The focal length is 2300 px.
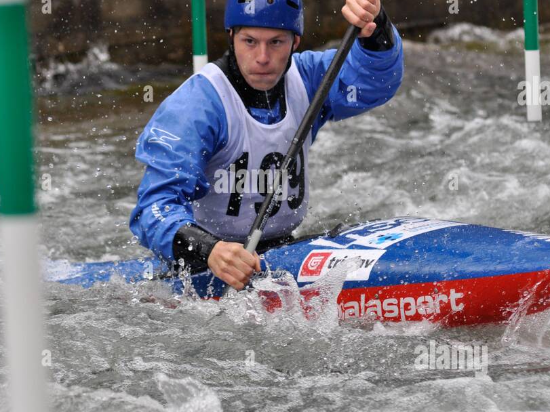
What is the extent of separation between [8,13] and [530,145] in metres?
10.5

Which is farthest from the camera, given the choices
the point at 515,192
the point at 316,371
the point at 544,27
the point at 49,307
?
the point at 544,27

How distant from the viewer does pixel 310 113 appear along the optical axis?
315 inches

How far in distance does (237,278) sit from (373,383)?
559 mm

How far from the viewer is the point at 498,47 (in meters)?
18.3

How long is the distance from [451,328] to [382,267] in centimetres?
30

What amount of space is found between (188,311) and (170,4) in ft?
31.8

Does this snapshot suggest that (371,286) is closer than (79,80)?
Yes

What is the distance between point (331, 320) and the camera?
756cm

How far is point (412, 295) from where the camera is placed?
7371mm

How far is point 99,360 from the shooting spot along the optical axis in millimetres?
7411

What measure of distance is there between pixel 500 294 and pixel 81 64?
34.1 feet

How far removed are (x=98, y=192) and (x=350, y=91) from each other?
479 cm

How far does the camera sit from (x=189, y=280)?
8.04m

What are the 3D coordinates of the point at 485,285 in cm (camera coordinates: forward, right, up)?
(717, 66, -25)

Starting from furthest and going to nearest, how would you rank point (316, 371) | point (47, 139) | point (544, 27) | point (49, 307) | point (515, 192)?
point (544, 27)
point (47, 139)
point (515, 192)
point (49, 307)
point (316, 371)

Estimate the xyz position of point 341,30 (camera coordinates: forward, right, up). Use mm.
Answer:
(18105, 522, 1377)

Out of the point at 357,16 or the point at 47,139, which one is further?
the point at 47,139

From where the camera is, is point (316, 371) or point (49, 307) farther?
point (49, 307)

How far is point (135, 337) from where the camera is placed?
776 cm

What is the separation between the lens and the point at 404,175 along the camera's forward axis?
13447 mm

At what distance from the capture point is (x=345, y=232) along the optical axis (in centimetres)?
807

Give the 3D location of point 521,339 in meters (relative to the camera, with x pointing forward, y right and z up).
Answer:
(7.47, 0.80, -0.43)
